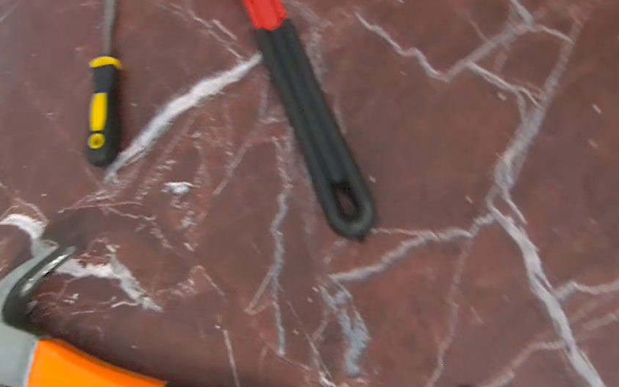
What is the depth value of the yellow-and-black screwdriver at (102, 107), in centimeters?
25.8 centimeters, roughly.

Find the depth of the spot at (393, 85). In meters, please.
I'd say 0.258 meters.

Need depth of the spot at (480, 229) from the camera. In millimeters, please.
Estimated at 243 millimeters.

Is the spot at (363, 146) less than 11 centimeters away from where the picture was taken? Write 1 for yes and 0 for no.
0

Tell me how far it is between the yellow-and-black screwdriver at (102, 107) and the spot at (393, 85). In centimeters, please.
Approximately 15.5 centimeters.

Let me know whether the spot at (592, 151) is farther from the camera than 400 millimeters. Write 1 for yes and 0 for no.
0

